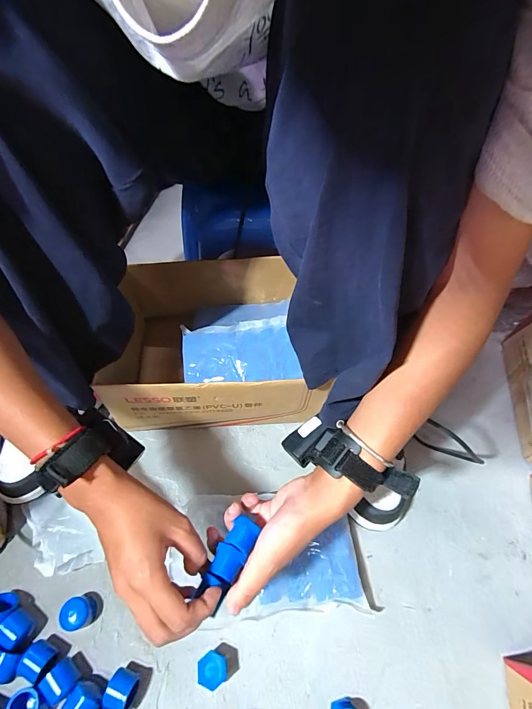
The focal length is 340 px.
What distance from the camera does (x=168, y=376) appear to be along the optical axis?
545 mm

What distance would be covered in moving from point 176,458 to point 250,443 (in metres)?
0.108

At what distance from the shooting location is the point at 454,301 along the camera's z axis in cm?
28.1

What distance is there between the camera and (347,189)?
0.646ft

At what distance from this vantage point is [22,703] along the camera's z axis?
0.306 meters

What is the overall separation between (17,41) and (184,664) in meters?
0.523

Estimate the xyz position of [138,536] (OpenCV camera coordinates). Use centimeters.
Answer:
(-9.9, 14.2, 25.3)

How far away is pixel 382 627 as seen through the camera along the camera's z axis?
1.235ft

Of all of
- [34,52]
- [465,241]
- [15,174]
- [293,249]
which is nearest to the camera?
[34,52]

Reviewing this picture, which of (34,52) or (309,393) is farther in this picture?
(309,393)

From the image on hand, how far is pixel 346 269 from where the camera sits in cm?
25.8

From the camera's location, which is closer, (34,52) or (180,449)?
(34,52)

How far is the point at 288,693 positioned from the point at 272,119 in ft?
1.664

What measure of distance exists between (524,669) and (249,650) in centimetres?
27.5

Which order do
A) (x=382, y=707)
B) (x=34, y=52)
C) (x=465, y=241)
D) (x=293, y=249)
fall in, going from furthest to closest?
(x=382, y=707)
(x=293, y=249)
(x=465, y=241)
(x=34, y=52)

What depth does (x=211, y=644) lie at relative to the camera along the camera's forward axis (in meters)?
0.356

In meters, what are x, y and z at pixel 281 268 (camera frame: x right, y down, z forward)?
(0.022, -0.127, 0.528)

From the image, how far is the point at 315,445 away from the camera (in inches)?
13.02

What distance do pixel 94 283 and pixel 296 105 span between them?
0.220 meters

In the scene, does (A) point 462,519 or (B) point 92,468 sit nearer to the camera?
(B) point 92,468

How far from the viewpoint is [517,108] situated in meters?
0.180

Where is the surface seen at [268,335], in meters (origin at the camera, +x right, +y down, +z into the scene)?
(0.002, -0.025, 0.491)

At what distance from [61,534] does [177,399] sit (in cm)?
21.0
